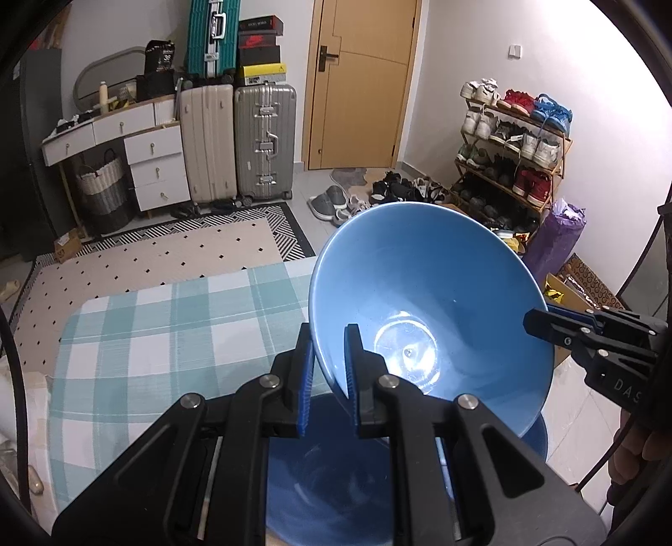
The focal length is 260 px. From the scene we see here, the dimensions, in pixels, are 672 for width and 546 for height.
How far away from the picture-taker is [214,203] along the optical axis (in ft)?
5.901

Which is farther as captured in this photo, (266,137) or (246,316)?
(266,137)

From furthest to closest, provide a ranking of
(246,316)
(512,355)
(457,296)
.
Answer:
(246,316)
(457,296)
(512,355)

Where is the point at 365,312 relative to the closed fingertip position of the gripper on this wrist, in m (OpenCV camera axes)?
(0.030, 0.004, 0.073)

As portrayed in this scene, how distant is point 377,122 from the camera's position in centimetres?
235.7

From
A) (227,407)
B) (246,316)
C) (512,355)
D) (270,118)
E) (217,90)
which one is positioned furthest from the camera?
(270,118)

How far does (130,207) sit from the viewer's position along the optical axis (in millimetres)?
1567

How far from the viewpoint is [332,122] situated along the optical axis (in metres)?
2.205

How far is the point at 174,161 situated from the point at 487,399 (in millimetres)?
1907

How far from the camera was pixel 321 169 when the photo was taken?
258.8 centimetres

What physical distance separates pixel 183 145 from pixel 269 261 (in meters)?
0.994

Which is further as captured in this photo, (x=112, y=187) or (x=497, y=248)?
(x=112, y=187)

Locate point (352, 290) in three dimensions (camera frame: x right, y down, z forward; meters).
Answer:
(0.018, 0.020, 0.194)

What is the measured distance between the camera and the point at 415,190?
6.858ft

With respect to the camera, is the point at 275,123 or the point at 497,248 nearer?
the point at 497,248

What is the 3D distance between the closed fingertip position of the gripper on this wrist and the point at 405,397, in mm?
64

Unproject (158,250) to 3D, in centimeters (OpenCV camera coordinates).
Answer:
(-118.4, -8.7, 151.0)

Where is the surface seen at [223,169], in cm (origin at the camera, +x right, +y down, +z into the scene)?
(-74.1, -66.7, 163.2)

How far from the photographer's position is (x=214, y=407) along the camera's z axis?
0.072 metres

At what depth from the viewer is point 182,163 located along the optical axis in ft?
4.813

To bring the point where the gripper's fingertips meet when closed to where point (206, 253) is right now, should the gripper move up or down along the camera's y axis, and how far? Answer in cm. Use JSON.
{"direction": "up", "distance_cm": 10.2}

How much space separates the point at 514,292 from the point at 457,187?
2.082 meters

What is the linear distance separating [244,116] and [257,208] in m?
0.745

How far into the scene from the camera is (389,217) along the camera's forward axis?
0.655 feet

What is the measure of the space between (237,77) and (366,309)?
1.898 metres

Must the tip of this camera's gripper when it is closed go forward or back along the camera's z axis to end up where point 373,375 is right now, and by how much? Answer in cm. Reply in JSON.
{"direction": "back", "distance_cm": 4.0}

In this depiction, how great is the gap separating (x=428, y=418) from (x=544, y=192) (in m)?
1.849
